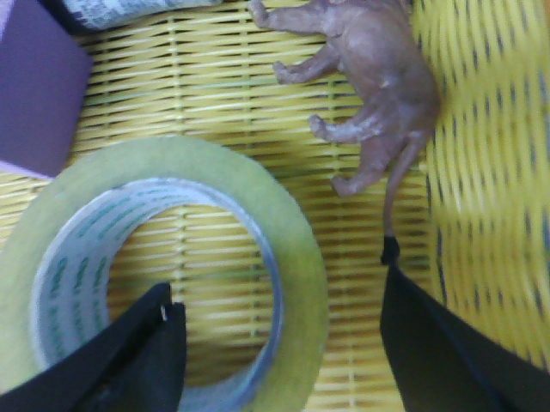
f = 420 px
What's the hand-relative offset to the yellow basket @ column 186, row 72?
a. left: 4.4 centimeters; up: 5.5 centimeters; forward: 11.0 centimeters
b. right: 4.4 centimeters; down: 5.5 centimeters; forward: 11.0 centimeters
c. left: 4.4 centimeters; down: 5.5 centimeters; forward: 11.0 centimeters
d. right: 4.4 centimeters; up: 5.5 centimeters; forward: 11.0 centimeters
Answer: a. left: 4.4 centimeters; up: 5.5 centimeters; forward: 11.0 centimeters
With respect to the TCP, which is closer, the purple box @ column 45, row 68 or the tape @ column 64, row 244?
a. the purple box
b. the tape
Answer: b. the tape
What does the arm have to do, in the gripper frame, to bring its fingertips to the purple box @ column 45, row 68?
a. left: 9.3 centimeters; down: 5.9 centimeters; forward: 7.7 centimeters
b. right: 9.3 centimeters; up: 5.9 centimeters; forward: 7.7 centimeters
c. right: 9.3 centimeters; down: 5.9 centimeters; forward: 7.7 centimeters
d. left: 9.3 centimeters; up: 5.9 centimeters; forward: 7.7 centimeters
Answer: d. left: 9.3 centimeters; up: 5.9 centimeters; forward: 7.7 centimeters
